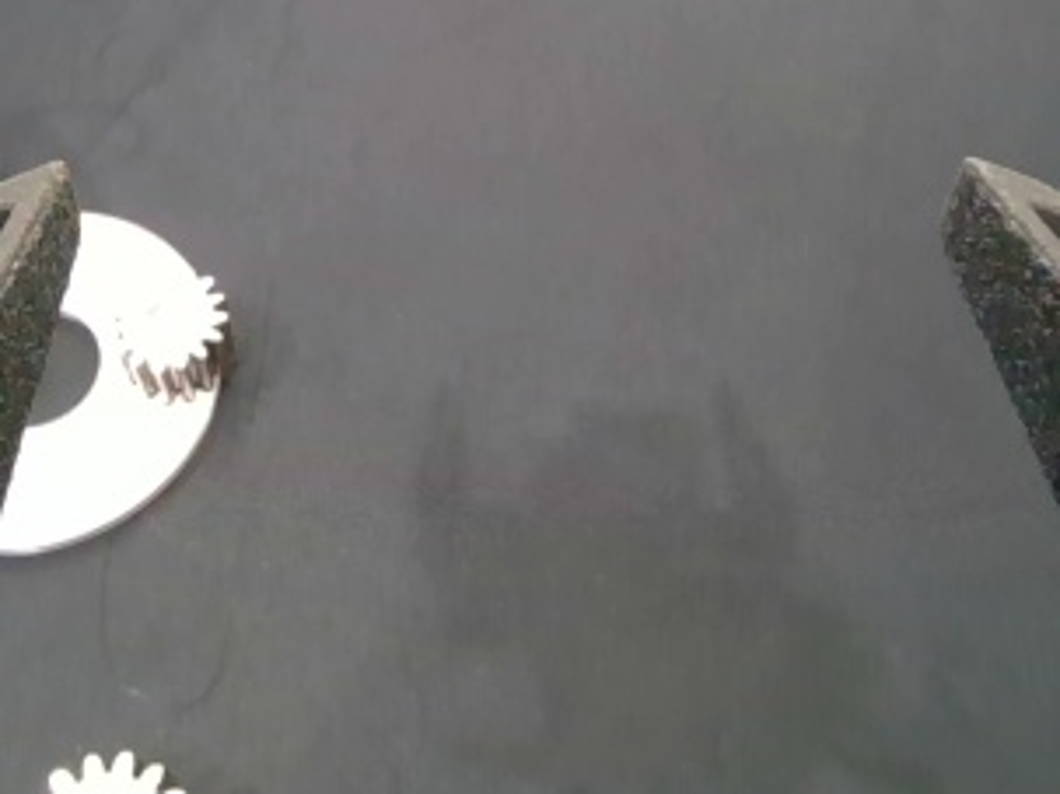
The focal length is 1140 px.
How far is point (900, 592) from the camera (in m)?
0.39
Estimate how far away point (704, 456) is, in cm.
42.1
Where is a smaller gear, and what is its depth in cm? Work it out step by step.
Location: (169, 334)
Endpoints: (126, 370), (226, 320)
Span in pixels = sqrt((226 - 126)^2 + (370 - 320)^2) = 112 px
Physical span: about 4.0 cm
Depth = focal length * physical span / span in pixels = 1140 * 4.0 / 112 = 40.7 cm
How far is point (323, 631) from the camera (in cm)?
38.3
